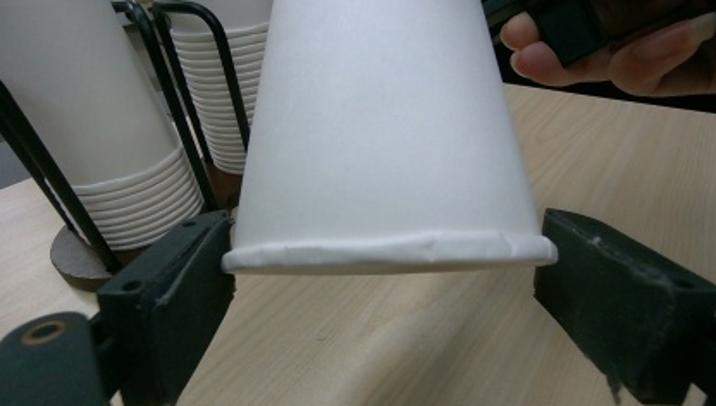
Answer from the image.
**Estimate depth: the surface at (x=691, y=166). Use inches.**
10.7 in

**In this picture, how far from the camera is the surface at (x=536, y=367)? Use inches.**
6.1 in

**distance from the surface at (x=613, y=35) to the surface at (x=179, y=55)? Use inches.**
9.2 in

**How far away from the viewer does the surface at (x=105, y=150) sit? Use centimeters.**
18.6 cm

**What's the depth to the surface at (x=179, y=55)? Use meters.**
0.235 m

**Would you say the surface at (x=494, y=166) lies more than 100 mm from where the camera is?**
no

